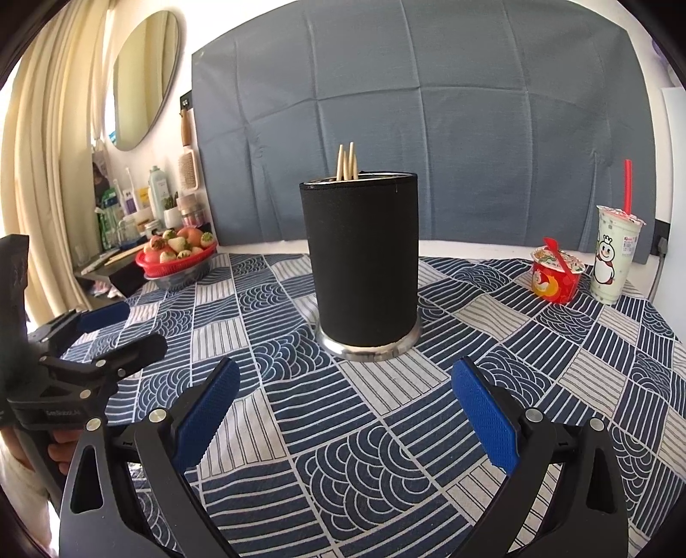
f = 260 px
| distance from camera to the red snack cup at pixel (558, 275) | 25.4 cm |
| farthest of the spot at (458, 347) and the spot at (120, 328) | the spot at (120, 328) |
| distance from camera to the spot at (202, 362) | 25.3 cm |
